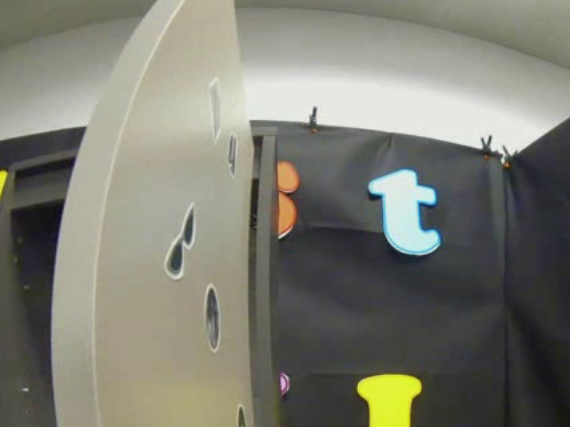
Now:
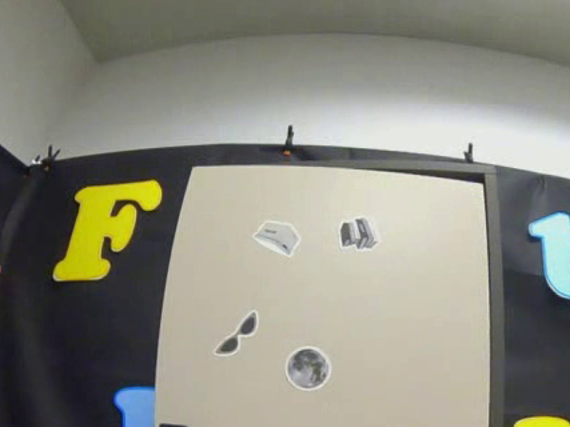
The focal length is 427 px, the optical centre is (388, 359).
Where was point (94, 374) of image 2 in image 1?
out of view
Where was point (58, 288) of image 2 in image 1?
out of view
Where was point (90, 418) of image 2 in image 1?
out of view
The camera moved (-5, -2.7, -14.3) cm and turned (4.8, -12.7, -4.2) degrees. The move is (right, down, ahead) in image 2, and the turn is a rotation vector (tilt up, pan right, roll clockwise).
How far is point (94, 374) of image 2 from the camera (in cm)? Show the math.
Same point in image 1: out of view, so can't triangulate
Depth ≈ 86.2 cm
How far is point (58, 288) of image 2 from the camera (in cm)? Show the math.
Same point in image 1: out of view, so can't triangulate
Depth ≈ 83.9 cm
